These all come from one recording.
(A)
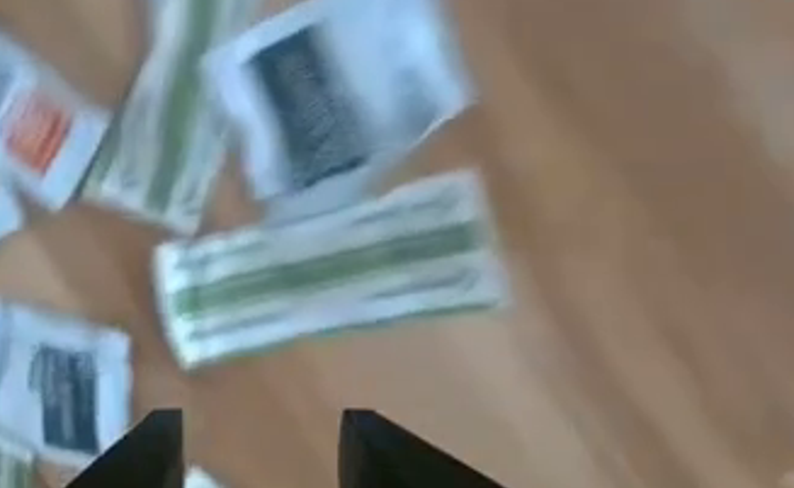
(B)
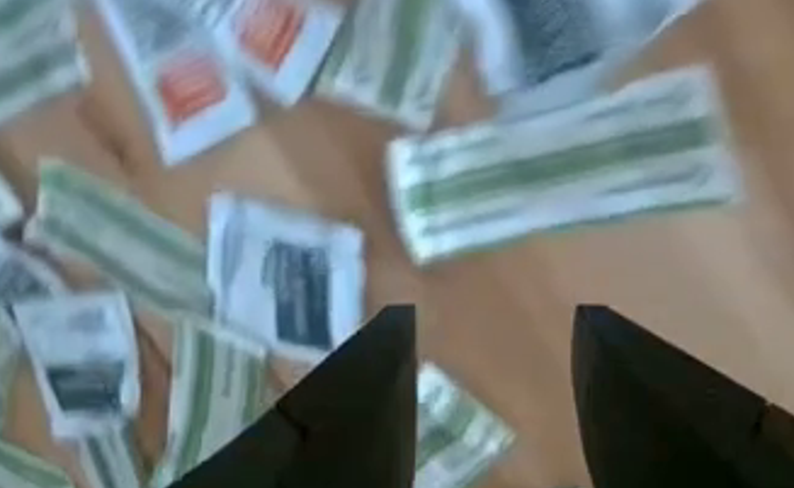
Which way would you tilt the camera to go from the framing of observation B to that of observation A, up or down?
Up
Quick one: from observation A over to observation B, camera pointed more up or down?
Down
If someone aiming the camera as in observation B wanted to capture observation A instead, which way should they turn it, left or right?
Right
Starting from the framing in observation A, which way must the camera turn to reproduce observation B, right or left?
Left
